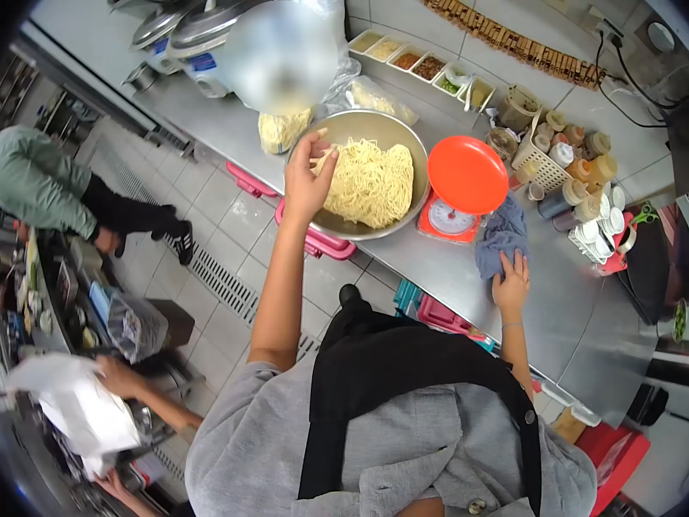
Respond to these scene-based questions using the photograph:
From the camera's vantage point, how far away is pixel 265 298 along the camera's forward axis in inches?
14.68

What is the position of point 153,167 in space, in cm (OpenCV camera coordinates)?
(-157.7, -74.6, 166.8)

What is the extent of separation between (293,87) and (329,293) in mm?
1016

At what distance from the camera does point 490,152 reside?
42.9cm

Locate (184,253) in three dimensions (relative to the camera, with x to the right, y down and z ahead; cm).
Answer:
(-103.2, -3.1, 148.4)

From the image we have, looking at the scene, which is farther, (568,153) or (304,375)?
(568,153)

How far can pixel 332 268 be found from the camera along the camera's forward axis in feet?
4.69

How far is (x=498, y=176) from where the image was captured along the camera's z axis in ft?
1.39

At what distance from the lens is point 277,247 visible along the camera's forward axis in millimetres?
376

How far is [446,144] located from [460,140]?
0.03 meters

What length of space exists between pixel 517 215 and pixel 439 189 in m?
0.28

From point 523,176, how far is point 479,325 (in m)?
0.38

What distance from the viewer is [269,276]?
376 millimetres

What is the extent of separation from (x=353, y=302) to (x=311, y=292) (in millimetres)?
248

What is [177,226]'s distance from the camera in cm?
147.7

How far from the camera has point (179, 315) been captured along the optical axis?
1.44 metres

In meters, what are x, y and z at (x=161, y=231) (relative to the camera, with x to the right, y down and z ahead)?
(-1.269, -0.188, 1.513)

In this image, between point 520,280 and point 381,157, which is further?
point 381,157

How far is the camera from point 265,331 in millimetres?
359

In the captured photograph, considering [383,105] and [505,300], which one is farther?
[383,105]

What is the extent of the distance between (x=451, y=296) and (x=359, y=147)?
0.42 metres
